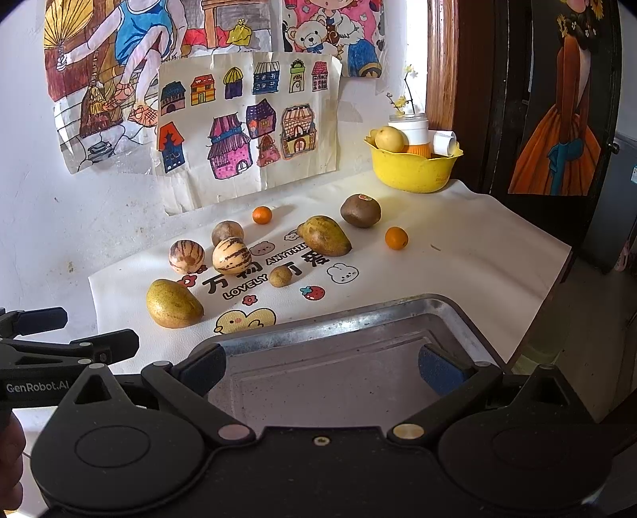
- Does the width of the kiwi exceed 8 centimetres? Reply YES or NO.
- NO.
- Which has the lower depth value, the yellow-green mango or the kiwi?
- The yellow-green mango is closest.
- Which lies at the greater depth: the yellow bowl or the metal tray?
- Probably the yellow bowl.
